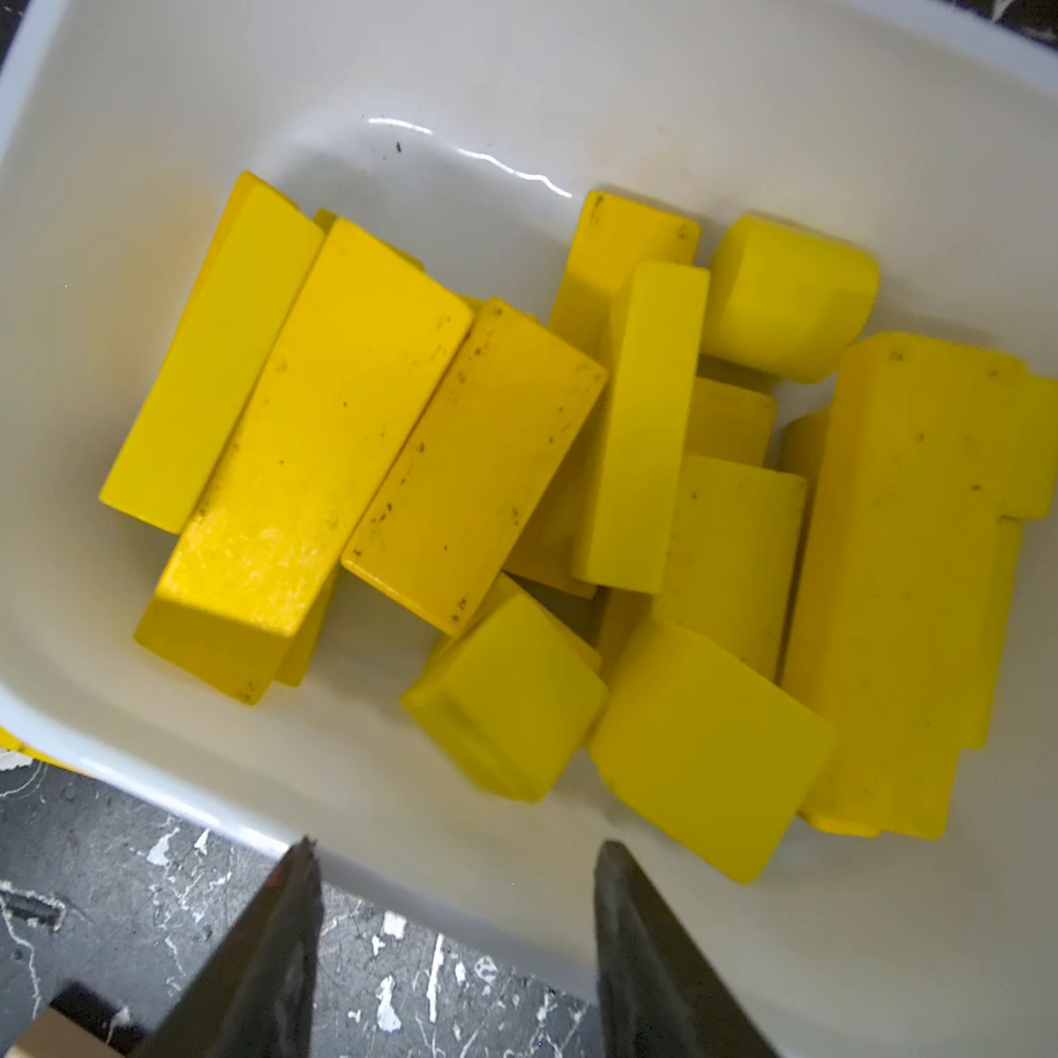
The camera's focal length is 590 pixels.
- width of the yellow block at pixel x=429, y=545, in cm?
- ~2.8 centimetres
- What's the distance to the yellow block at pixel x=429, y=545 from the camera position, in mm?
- ~118 millimetres
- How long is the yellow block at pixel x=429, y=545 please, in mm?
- ~58 millimetres
